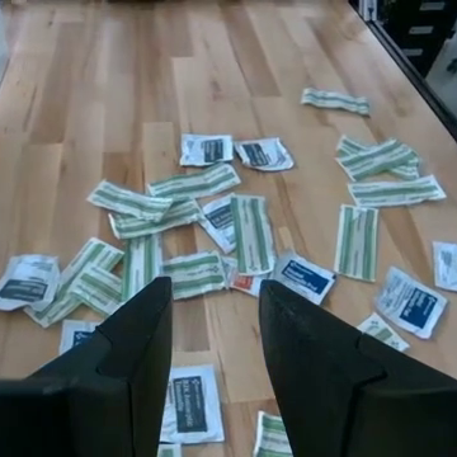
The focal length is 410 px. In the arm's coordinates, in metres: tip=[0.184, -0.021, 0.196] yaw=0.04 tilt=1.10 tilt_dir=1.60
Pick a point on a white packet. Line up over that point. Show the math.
White packet: pixel (410, 304)
Where the gripper would land: below the image
Error right in the image ≈ 0.174 m
Error up in the image ≈ 0.124 m
Image right, in the arm's axes = (cos(yaw), sin(yaw)) = (cos(0.04), sin(0.04)) = (0.999, 0.040)
Image up, in the arm's axes = (-sin(yaw), cos(yaw)) = (-0.040, 0.999)
Move = error right × image right + error up × image up = 0.174 × (0.999, 0.040) + 0.124 × (-0.040, 0.999) = (0.169, 0.131) m
Target = tip + move = (0.184, -0.021) + (0.169, 0.131) = (0.353, 0.110) m
Distance to move = √(0.169² + 0.131²) = 0.214 m
Lined up to begin with (within 0.02 m)? 0.214 ≥ 0.02, so no
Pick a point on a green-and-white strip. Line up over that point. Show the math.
Green-and-white strip: pixel (357, 235)
Where the gripper would land: below the image
Error right in the image ≈ 0.148 m
Error up in the image ≈ 0.195 m
Image right, in the arm's axes = (cos(yaw), sin(yaw)) = (cos(0.04), sin(0.04)) = (0.999, 0.040)
Image up, in the arm's axes = (-sin(yaw), cos(yaw)) = (-0.040, 0.999)
Move = error right × image right + error up × image up = 0.148 × (0.999, 0.040) + 0.195 × (-0.040, 0.999) = (0.140, 0.201) m
Target = tip + move = (0.184, -0.021) + (0.140, 0.201) = (0.324, 0.180) m
Distance to move = √(0.140² + 0.201²) = 0.245 m
Lined up to begin with (within 0.02 m)? 0.245 ≥ 0.02, so no
